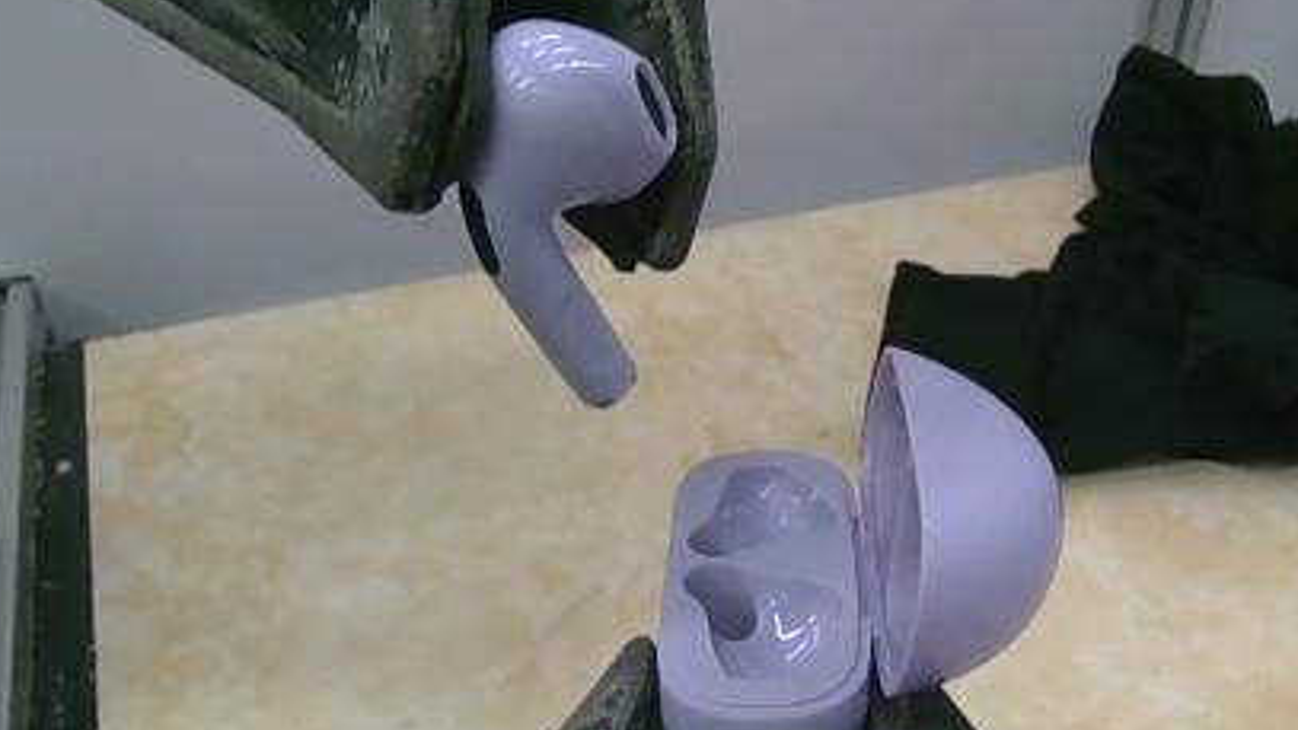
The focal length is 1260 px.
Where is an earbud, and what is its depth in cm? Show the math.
Location: (578, 106)
Endpoints: (539, 341), (591, 33)
Apparent span = sqrt((591 - 539)^2 + (341 - 33)^2) = 312 px
Real span ≈ 2.5 cm
Distance = focal length * real span / apparent span = 1260 * 2.5 / 312 = 10.1 cm
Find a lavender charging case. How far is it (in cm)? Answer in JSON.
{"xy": [805, 597], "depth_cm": 12.6}
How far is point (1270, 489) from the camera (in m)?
0.575
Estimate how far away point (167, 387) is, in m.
0.601
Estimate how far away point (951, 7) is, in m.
0.802
